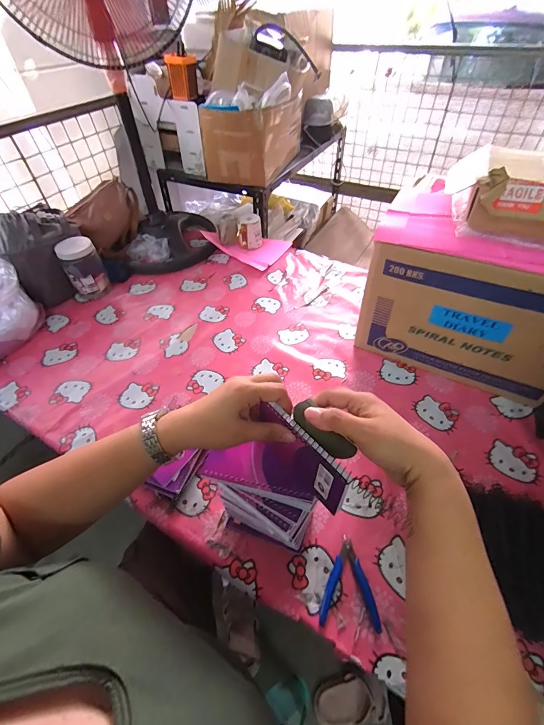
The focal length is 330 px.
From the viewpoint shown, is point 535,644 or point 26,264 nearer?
point 535,644

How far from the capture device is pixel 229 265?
1.091m

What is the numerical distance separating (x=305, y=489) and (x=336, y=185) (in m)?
1.781

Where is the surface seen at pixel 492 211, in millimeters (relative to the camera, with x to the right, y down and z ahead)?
(344, -235, 514)

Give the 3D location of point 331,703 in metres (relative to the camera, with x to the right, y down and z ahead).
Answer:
(0.166, 0.953, 0.917)

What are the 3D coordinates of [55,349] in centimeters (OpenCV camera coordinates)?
(-55.9, -3.4, 84.9)

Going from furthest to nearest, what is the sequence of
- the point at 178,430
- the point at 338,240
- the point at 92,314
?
the point at 338,240 → the point at 92,314 → the point at 178,430

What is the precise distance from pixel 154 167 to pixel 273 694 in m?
1.595

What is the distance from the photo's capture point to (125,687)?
207 mm

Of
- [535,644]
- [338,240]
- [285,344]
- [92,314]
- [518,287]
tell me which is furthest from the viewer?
[338,240]

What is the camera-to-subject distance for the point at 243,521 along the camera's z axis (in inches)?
21.80

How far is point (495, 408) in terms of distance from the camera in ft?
2.274

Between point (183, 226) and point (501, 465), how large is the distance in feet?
4.082

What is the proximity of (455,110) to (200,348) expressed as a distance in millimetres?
1491

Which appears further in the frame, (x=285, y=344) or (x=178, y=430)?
(x=285, y=344)

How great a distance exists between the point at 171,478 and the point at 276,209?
1184mm

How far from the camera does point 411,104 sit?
4.677ft

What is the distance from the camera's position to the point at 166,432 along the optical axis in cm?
33.3

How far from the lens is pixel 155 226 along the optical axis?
1.122 m

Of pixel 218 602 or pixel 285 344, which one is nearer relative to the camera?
pixel 285 344

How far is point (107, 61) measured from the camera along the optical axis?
76.0 cm

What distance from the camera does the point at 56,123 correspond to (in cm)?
97.5

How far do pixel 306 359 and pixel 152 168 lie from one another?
3.311ft
